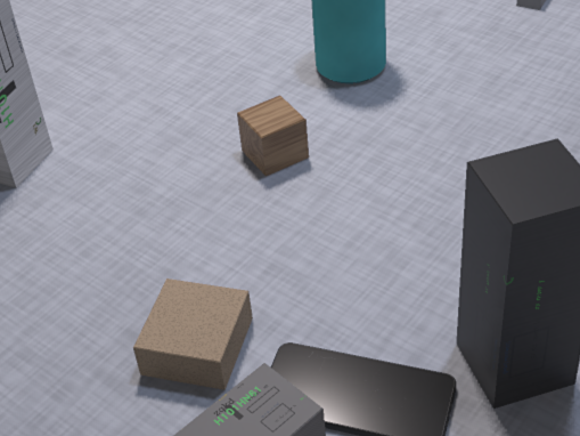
[request] Report the depth difference of the block at (x=274, y=135) with respect to pixel (x=545, y=225). [cm]
[reply] 31.8
[request] Which is at a greater distance from the camera, the box at (x=528, y=269) or pixel (x=253, y=229)?
[reply] pixel (x=253, y=229)
[request] Check the photo: how much farther is pixel (x=170, y=39) than pixel (x=443, y=263) in cm?
[reply] 30.8
[request] What's the distance from my viewpoint to pixel (x=352, y=424) in cm?
[reply] 76.5
[request] what depth is pixel (x=91, y=374) at
[cm]
[reply] 82.9
[request] Work out how far pixel (x=89, y=185) is from the camera's viewpoint. [cm]
[reply] 101.0
